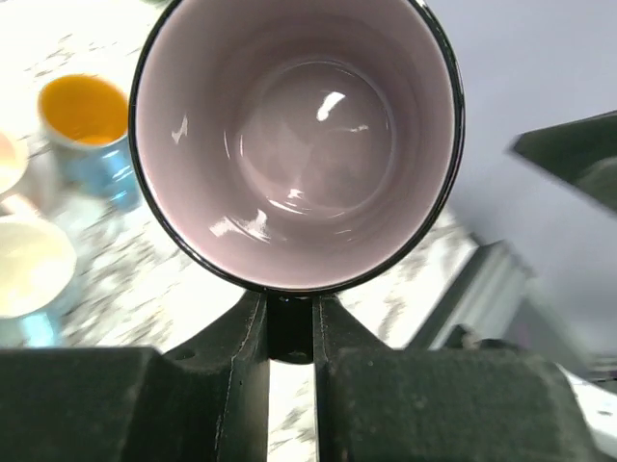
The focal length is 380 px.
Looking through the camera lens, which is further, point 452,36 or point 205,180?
point 452,36

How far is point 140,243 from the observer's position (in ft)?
1.467

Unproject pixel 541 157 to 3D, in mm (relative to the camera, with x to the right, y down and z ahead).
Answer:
(139, -47, 225)

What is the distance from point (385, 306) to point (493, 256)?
26.5 cm

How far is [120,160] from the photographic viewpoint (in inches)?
14.47

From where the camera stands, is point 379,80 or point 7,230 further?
point 7,230

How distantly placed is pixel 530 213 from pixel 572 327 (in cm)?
25.0

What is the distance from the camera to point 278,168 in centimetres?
14.9

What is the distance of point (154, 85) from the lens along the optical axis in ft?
0.352

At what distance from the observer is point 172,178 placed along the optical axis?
0.114 metres

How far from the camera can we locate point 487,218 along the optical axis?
2.260 feet

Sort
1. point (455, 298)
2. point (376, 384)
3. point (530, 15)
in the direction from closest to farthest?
point (376, 384) < point (530, 15) < point (455, 298)

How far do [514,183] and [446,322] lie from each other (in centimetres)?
25.5

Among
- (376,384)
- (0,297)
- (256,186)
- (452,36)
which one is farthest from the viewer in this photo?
(452,36)

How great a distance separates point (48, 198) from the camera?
422 mm

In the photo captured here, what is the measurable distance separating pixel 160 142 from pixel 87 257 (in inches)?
14.64

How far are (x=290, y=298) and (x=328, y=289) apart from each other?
0.019m

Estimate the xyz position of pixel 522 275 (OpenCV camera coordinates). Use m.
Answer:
(0.391, 0.074, 0.695)

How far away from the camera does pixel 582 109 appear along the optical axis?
0.495m

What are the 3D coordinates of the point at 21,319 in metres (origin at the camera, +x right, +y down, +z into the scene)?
(-0.228, 0.066, 0.294)

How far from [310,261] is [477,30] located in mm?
546

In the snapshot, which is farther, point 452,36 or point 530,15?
point 452,36

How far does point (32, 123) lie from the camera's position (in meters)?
0.444
